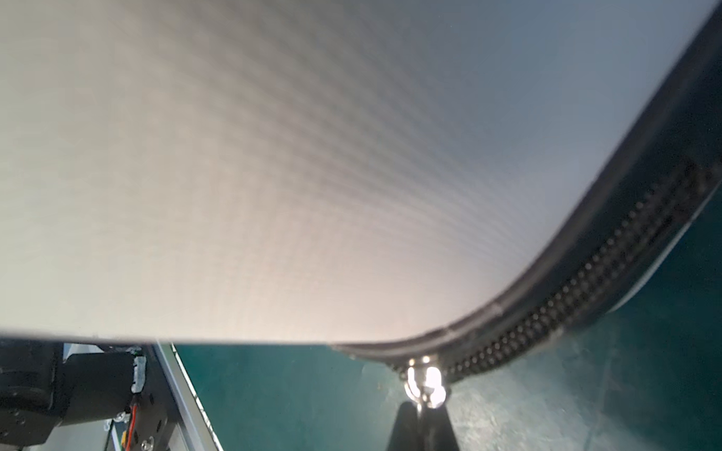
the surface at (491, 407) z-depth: 17 cm
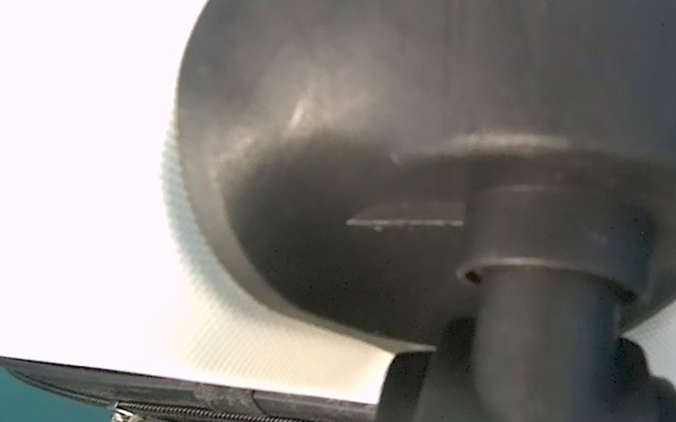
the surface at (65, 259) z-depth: 12 cm
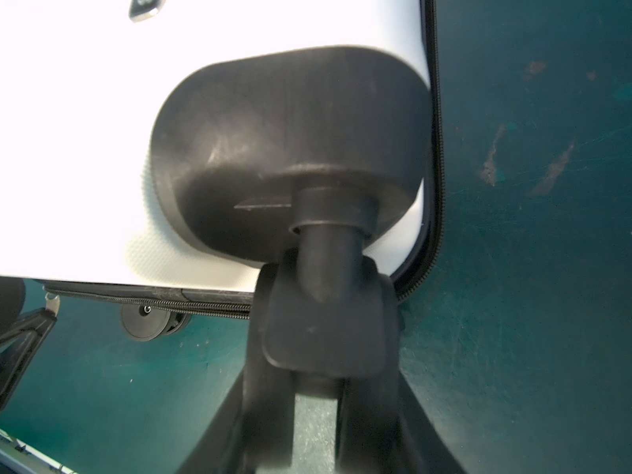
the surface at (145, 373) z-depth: 30 cm
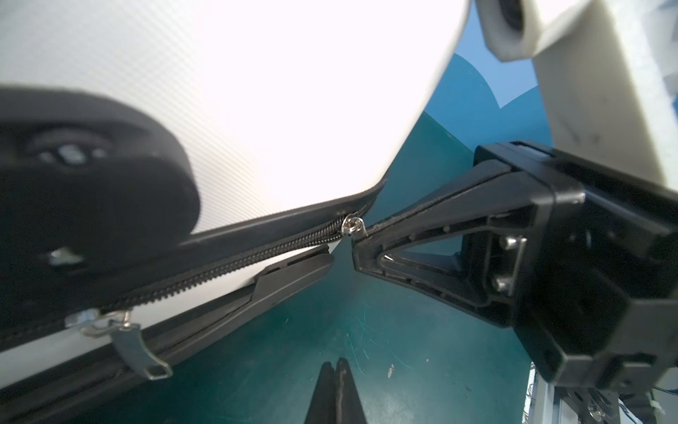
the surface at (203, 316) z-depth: 10 cm
